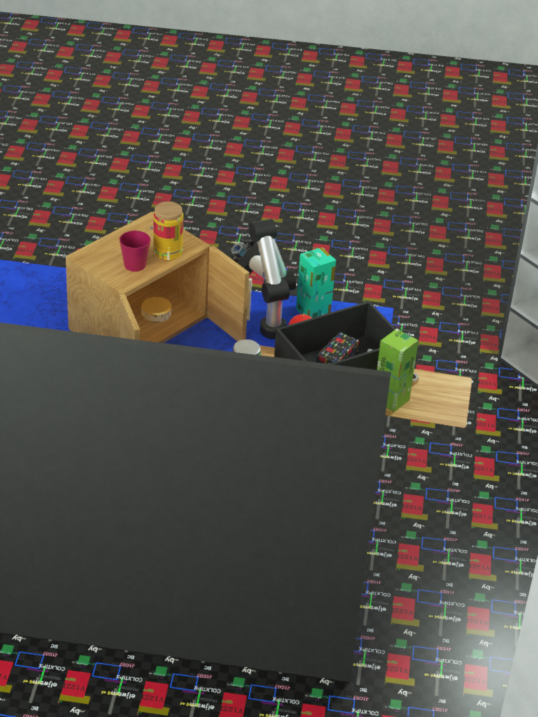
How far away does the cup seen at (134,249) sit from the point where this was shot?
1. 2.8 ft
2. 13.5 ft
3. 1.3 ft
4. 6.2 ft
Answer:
2
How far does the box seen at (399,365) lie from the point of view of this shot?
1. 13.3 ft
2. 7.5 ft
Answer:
1
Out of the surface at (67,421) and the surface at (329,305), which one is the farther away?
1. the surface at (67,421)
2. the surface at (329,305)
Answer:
2
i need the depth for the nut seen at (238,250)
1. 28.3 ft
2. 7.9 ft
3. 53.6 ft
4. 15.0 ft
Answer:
4
